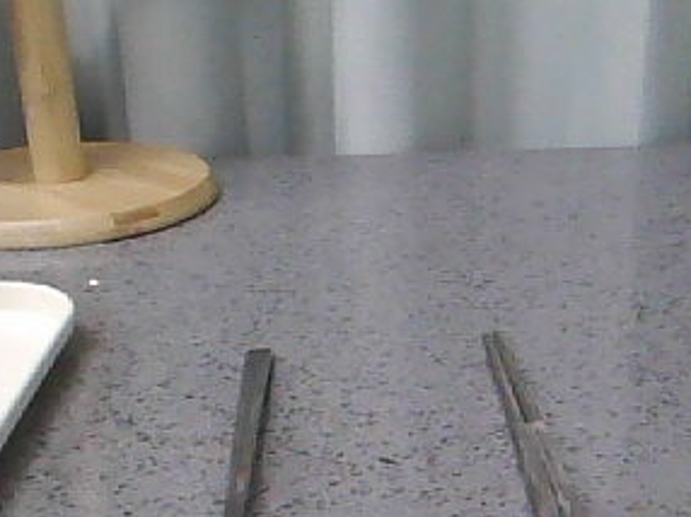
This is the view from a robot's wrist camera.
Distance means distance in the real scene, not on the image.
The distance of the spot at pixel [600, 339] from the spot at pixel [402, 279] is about 9.6 centimetres.
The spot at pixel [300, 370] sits 40.4 centimetres from the camera.
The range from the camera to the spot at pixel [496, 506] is 31.7 centimetres.
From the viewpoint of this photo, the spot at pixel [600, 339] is 42.0 centimetres away.
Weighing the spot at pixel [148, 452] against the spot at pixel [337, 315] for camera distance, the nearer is the spot at pixel [148, 452].
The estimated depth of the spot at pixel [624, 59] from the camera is 66.1 centimetres.
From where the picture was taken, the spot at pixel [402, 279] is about 48.4 centimetres away.
